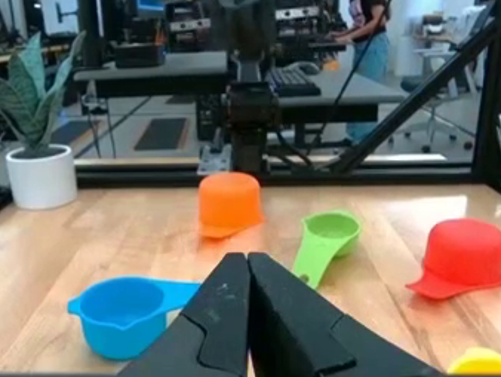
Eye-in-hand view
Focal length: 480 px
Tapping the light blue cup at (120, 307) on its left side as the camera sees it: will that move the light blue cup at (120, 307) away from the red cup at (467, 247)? no
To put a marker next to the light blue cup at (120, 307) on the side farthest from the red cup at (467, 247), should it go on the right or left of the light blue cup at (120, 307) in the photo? left
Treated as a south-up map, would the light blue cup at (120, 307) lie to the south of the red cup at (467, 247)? no
